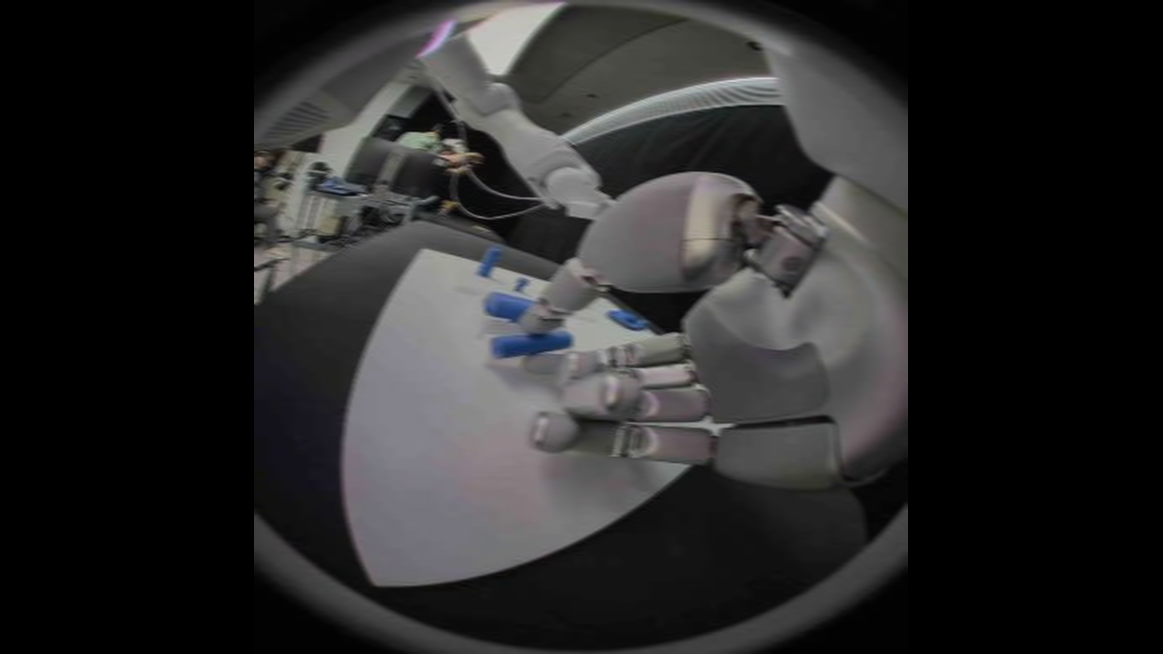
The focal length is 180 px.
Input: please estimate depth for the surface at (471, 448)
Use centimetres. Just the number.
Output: 7.1
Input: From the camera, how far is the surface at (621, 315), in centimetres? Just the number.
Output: 35.4
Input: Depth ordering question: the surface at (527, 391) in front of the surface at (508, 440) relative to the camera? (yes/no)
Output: no
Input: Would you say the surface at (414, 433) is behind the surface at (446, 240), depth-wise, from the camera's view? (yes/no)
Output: no
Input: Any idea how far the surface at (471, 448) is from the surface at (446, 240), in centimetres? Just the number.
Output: 46.5
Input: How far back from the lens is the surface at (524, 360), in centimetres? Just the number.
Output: 13.5
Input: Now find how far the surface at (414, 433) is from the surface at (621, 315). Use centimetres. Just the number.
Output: 32.7
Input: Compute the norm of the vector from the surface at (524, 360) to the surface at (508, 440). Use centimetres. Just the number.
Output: 6.3
